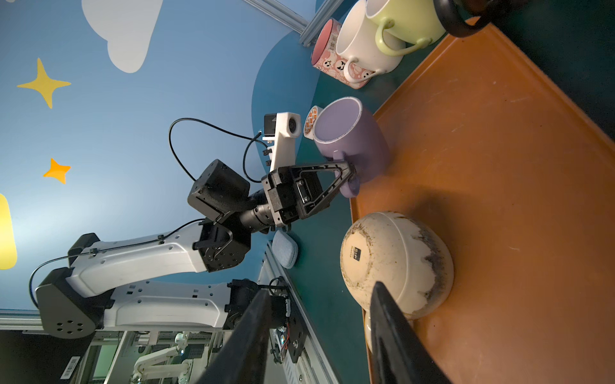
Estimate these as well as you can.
Depth-wise, along the approach, the orange tray near (500, 171) lies in front of the fingers by 117 mm.
To line the gripper up with the pink panda mug near (327, 61), it should move 41 mm right and 82 mm up.
For alignment with the purple mug near (349, 138), the direction of travel is right.
The arm's lateral step to align the jaws with the orange tray near (500, 171) is 180 mm right.
The end effector reaches the cream mug near (357, 47) with its fingertips after moving 81 mm right, 102 mm up and 331 mm forward.
Relative to where the jaws point in the wrist view, the purple mug near (349, 138) is 8 mm up.
Along the gripper's pointing direction, the purple mug near (349, 138) lies ahead of the fingertips by 187 mm.
Depth-wise, along the approach, the pink panda mug near (327, 61) lies in front of the fingers by 404 mm.
